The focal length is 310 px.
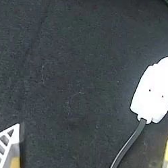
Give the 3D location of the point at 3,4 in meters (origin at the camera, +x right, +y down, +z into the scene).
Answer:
(-0.083, -0.083, 0.312)

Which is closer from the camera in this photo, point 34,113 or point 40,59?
point 34,113

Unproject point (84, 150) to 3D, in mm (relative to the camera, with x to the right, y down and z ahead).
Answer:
(0, 52, 247)

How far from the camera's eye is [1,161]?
0.100 metres

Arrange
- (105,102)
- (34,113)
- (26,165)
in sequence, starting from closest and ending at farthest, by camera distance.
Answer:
(26,165) < (34,113) < (105,102)

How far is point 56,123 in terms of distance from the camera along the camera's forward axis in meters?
0.252

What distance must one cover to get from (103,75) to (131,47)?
5.0 cm

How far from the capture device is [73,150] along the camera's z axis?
244 millimetres

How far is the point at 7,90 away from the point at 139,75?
0.126 metres

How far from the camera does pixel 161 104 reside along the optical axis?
266mm

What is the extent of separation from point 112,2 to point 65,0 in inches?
2.10

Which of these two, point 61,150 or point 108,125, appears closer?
point 61,150

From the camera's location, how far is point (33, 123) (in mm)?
247

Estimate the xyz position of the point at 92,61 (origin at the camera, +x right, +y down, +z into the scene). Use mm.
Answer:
(8, -21, 298)

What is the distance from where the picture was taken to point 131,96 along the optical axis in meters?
0.286

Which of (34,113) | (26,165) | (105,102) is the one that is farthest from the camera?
(105,102)

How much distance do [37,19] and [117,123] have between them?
133mm

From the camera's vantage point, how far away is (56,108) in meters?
0.260

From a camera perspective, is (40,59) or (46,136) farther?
(40,59)

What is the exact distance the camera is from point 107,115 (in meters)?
0.269

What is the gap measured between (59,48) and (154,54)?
0.098 metres

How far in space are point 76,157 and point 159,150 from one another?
0.230ft

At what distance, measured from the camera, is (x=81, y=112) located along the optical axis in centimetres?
26.4
